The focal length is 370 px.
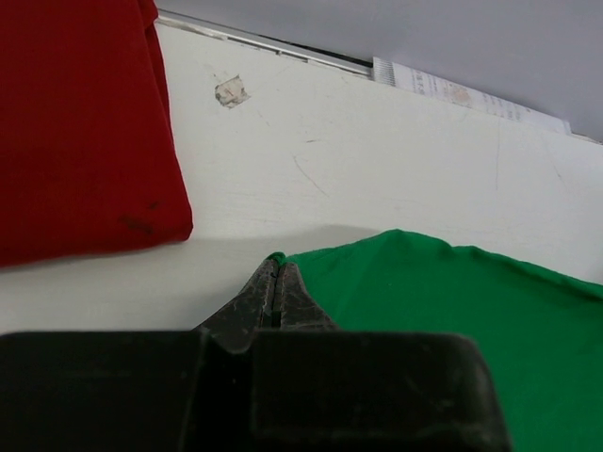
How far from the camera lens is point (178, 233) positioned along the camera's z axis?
0.663ft

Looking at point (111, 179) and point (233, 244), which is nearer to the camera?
point (111, 179)

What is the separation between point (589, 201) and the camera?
426 millimetres

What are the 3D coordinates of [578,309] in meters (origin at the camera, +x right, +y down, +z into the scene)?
(0.233, 0.065, 0.300)

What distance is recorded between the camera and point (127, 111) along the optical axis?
206 millimetres

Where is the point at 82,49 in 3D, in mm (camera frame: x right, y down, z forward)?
(-119, -102, 206)

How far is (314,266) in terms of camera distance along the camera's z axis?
0.742ft

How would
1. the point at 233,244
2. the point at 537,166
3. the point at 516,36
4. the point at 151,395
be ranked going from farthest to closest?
the point at 537,166, the point at 516,36, the point at 233,244, the point at 151,395

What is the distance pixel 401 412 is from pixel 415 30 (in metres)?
0.402

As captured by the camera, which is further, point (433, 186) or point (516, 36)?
point (516, 36)

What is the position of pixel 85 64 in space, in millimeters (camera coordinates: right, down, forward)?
(-117, -92, 204)

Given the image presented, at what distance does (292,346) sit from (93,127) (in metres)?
0.204

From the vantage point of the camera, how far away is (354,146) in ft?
1.003

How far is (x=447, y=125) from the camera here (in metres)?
0.368

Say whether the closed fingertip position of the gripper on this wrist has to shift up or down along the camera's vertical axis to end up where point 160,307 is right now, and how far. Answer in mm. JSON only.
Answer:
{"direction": "down", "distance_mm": 26}

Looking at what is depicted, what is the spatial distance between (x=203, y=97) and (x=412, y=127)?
193mm

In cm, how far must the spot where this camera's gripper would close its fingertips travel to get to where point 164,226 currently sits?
8.0

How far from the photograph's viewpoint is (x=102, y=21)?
0.705 feet

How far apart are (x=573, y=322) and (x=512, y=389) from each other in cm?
8.9

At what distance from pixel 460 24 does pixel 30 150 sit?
0.373 m

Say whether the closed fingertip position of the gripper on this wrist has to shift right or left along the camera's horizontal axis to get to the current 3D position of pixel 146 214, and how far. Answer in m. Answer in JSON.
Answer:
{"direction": "left", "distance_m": 0.071}

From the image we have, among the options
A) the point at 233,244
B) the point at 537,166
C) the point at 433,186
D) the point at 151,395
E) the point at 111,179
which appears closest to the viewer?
the point at 151,395

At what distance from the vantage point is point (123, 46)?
0.218 m

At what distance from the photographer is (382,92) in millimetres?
346

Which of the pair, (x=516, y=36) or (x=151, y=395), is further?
(x=516, y=36)

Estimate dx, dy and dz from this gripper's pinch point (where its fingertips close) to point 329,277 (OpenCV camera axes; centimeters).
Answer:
(2.7, 1.2, 7.7)

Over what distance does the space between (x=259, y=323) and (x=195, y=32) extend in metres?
0.292
